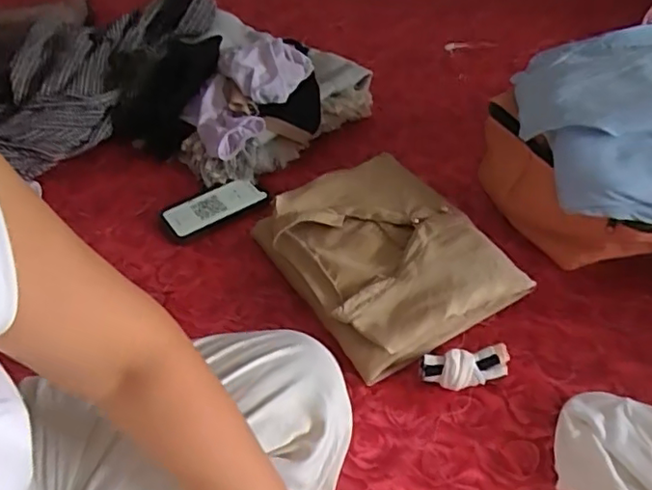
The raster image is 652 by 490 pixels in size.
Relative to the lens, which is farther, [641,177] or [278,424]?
[641,177]

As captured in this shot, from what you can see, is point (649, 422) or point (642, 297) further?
point (642, 297)

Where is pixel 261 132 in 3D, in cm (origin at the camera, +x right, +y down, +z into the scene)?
(-9.3, -16.2, 87.8)

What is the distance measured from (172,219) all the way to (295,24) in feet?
1.853

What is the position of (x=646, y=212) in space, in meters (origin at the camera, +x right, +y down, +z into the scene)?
(0.336, -0.034, 0.638)

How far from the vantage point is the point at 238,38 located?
3.523 feet

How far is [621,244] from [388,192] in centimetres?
27.9

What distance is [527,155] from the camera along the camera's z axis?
2.369ft

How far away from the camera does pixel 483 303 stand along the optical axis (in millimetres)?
659

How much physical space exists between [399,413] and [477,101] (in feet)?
1.804

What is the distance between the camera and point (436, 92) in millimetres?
1018

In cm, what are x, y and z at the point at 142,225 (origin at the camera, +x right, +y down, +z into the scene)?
(-25.1, -2.7, 83.1)

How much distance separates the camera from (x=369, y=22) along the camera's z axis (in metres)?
1.216

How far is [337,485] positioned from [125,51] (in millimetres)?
768

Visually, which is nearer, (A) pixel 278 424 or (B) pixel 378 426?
(A) pixel 278 424

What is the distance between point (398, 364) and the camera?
2.122 feet

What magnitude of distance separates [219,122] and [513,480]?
0.602m

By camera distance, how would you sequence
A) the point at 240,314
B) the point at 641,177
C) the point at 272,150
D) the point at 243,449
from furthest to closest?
the point at 272,150 → the point at 240,314 → the point at 641,177 → the point at 243,449

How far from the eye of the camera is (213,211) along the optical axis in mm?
833

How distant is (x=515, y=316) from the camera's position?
2.250ft

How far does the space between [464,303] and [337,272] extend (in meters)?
0.146

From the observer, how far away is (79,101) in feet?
2.987

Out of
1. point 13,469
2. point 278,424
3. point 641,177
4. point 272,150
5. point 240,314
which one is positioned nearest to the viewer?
point 13,469
